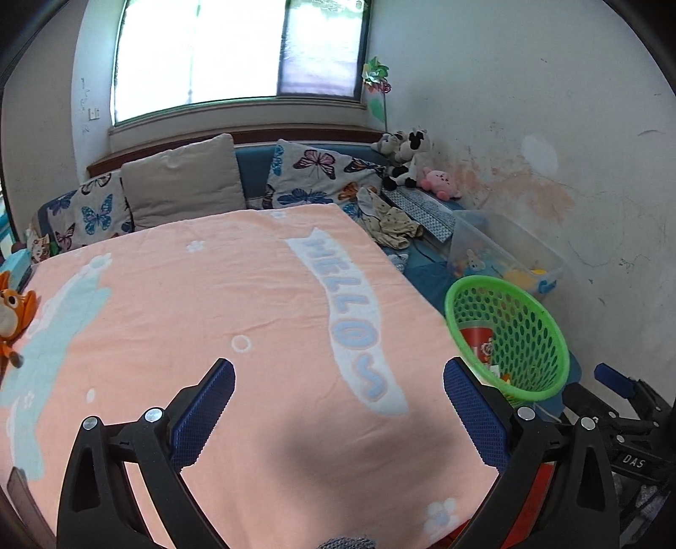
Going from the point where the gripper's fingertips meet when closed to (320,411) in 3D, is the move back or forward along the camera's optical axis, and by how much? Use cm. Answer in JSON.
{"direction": "forward", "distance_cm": 11.2}

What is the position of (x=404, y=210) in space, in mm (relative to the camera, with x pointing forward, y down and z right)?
(1255, -389, 343)

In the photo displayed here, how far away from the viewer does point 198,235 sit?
0.490 m

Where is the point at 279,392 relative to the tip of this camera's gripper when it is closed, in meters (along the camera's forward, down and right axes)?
(0.124, 0.077, -0.061)

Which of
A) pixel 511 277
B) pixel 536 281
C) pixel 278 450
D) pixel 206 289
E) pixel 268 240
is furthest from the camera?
pixel 511 277

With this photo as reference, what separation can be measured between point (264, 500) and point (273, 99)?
212.7 centimetres

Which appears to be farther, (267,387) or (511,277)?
(511,277)

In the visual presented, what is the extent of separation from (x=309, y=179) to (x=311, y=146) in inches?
10.23

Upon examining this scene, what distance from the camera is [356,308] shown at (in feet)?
1.207

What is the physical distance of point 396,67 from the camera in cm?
127.3

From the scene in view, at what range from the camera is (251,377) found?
264mm

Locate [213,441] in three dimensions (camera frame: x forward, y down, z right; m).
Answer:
(0.199, 0.149, -0.120)

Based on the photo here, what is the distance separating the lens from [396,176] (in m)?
1.332

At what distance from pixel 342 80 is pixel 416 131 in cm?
106.0

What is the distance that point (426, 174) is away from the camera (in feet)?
3.950

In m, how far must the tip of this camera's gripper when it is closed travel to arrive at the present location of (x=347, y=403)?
0.151

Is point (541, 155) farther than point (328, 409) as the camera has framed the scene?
Yes

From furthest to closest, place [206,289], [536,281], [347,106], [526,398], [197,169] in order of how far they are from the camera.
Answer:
1. [347,106]
2. [197,169]
3. [536,281]
4. [206,289]
5. [526,398]

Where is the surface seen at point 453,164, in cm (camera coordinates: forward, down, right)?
(114.8, -64.2, 60.8)

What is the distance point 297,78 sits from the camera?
5.001ft

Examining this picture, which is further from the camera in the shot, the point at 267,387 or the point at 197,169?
the point at 197,169

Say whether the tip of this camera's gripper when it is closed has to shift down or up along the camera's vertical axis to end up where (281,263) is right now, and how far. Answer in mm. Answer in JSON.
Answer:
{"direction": "up", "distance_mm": 75}

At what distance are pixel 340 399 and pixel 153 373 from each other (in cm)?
22.5

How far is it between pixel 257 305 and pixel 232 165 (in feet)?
3.247

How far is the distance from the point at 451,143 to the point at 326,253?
1126mm

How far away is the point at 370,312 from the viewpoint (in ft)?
1.197

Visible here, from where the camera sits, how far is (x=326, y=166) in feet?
3.890
